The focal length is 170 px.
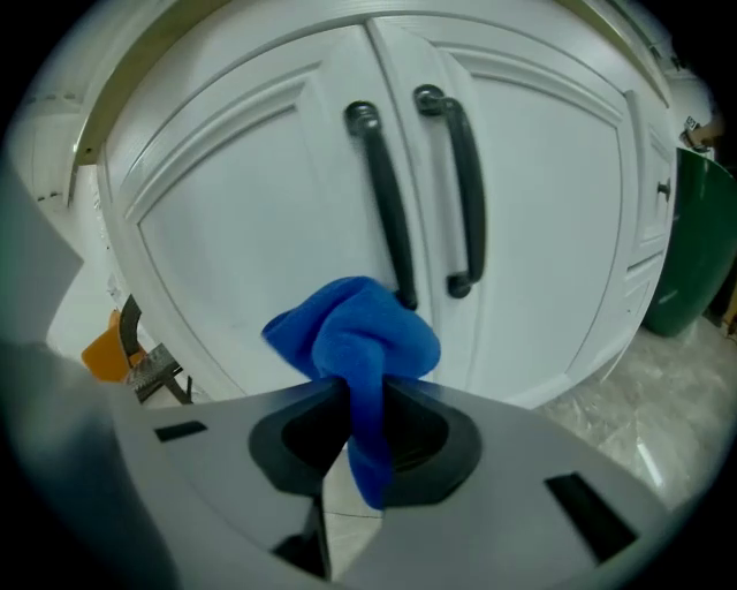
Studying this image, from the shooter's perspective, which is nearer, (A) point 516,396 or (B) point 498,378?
(B) point 498,378

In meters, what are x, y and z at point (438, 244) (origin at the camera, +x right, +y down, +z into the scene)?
(0.041, -0.026, 0.098)

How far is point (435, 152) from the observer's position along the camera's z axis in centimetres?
7.4

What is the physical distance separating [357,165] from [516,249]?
0.12 meters

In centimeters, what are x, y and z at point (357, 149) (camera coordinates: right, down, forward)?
(-0.6, -7.2, 7.5)

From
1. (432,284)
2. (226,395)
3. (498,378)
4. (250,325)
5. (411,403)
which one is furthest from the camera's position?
(226,395)

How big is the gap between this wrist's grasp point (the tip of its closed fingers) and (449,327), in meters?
0.08

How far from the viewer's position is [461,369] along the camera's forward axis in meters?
0.15

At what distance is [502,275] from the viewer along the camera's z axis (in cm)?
10.9

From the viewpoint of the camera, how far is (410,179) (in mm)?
82

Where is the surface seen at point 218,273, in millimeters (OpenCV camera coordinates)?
(-118, -12, 109)

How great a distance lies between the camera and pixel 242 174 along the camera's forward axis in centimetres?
7.9

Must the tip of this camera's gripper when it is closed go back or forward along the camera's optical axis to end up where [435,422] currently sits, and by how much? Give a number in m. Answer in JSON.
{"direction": "back", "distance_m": 0.052}

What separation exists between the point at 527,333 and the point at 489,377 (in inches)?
2.68

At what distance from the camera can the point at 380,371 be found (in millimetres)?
92

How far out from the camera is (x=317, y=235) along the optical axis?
0.325 ft

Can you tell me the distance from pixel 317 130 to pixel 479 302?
0.15 metres

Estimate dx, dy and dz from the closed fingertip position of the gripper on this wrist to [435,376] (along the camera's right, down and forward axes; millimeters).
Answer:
(73, 35, 52)

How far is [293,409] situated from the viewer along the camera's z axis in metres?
0.06

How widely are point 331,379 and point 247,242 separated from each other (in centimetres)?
10.1

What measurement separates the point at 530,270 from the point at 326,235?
15.1cm

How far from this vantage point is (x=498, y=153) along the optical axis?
72 mm

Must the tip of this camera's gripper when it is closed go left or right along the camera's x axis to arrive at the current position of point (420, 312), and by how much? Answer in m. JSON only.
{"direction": "right", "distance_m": 0.043}

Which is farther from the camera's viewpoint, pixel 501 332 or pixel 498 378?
pixel 498 378

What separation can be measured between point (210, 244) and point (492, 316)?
22.6 centimetres

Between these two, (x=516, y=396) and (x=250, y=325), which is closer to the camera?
(x=250, y=325)

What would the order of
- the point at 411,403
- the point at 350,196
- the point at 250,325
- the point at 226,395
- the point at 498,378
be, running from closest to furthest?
the point at 411,403, the point at 350,196, the point at 250,325, the point at 498,378, the point at 226,395
